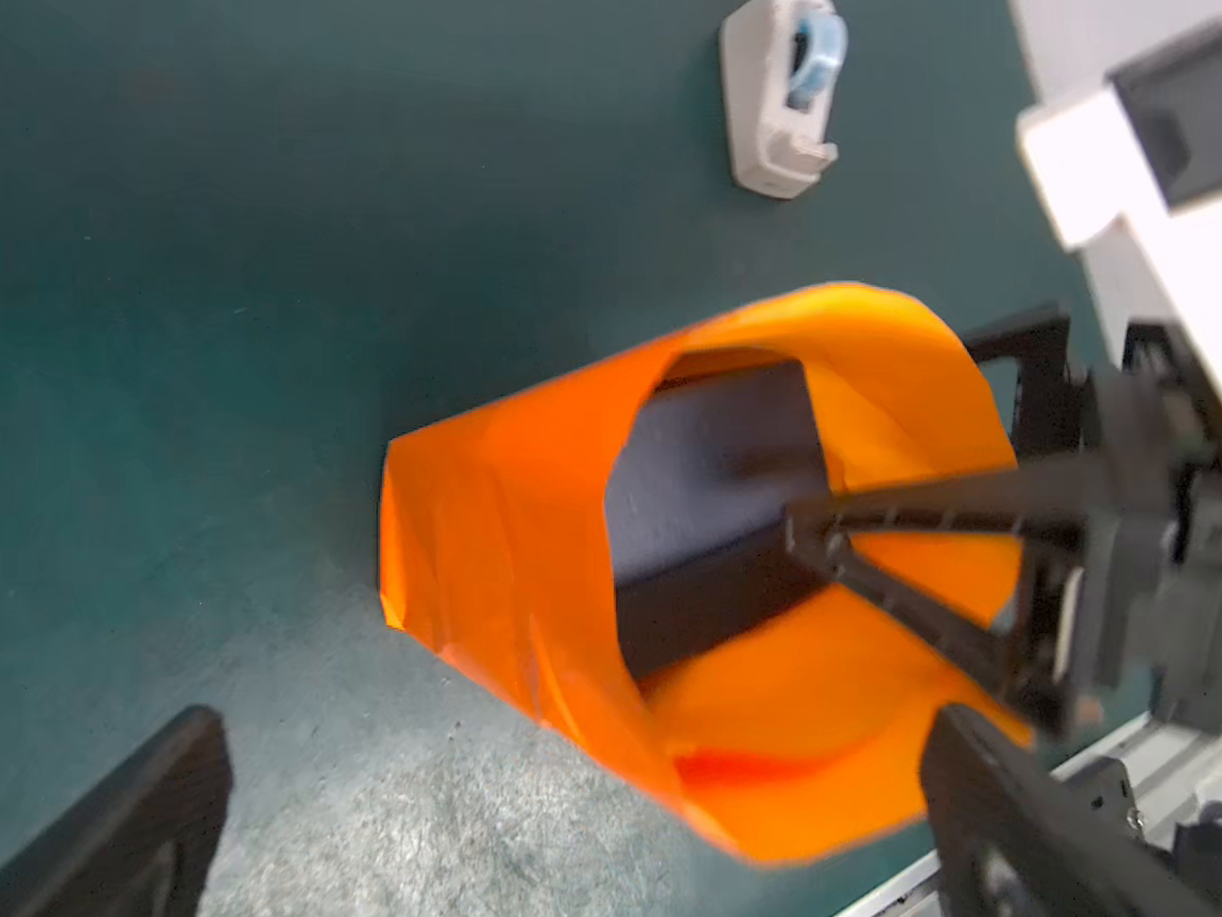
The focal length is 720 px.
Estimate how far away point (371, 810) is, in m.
0.288
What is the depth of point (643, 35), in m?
0.438
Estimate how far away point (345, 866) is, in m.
0.281
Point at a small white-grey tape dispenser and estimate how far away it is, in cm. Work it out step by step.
Location: (777, 95)
Opposite edges: (722, 89), (835, 89)
Size in the image = 835 − 722 = 113 px
Real size ≈ 6.8 cm
Distance from the camera = focal length × real size / size in the image = 720 × 6.8 / 113 = 43.3 cm
